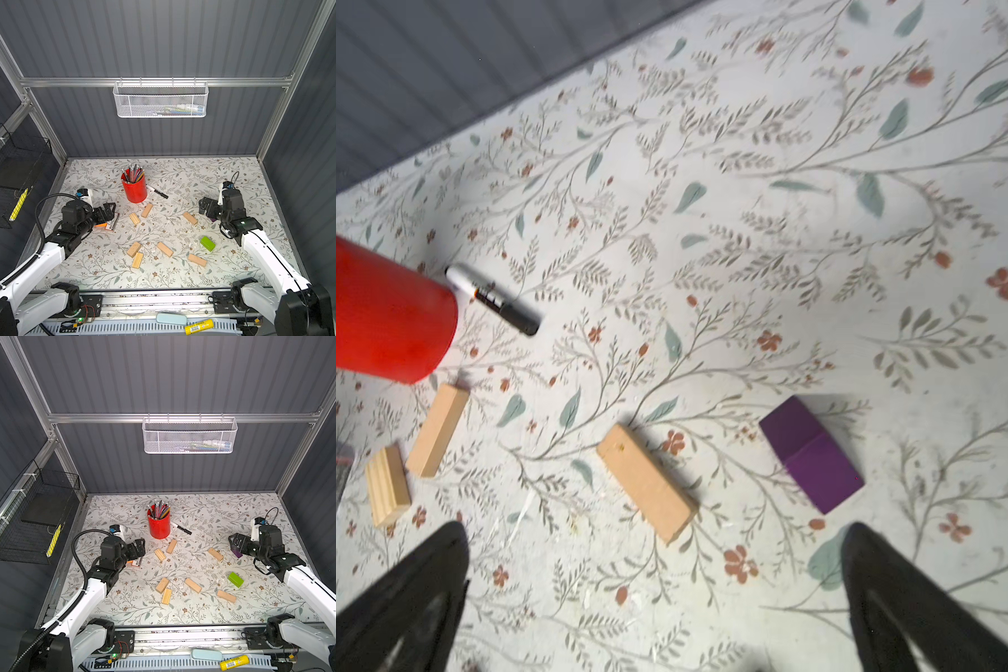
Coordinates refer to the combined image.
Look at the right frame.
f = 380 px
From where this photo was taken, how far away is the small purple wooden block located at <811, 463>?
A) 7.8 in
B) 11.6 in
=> A)
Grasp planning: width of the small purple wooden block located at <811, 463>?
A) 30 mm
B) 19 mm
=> A)
